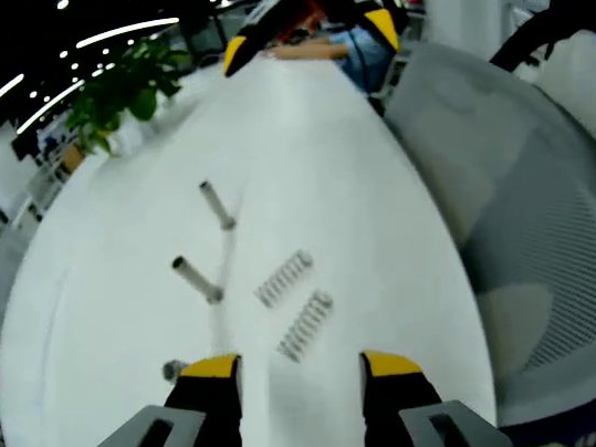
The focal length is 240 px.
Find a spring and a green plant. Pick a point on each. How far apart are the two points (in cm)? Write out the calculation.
Spring: at (285, 276), depth ~ 19.2 cm
Green plant: at (146, 71), depth ~ 35.0 cm
Offset across the image ~ 55.4 cm
Depth offset = 35.0 - 19.2 = 15.8 cm
Straight-line distance = sqrt(offset across the image**2 + depth offset**2) = sqrt(55.4**2 + 15.8**2) = 57.6 cm
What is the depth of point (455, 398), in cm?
10.8
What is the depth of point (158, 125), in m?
0.56
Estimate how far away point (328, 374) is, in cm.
14.1
